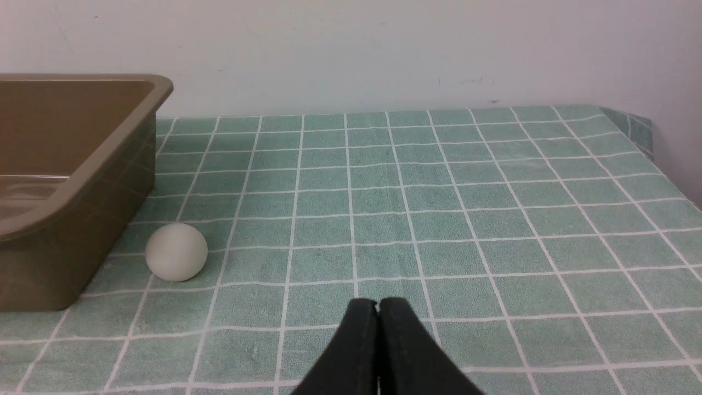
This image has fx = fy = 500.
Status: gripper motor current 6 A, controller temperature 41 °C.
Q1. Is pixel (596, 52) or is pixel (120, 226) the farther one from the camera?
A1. pixel (596, 52)

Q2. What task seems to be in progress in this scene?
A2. The gripper appears to be preparing to pick up the round object, possibly to place it in the container.

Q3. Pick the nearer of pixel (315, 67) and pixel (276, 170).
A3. pixel (276, 170)

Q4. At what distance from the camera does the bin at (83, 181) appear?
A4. 11.7 in

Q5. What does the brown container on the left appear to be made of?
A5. Apparently plastic

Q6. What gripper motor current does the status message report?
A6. The status message reports a gripper motor current of 6 A.

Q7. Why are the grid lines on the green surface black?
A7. The grid lines on the green surface are white, not black.

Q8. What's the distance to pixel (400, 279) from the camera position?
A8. 14.1 in

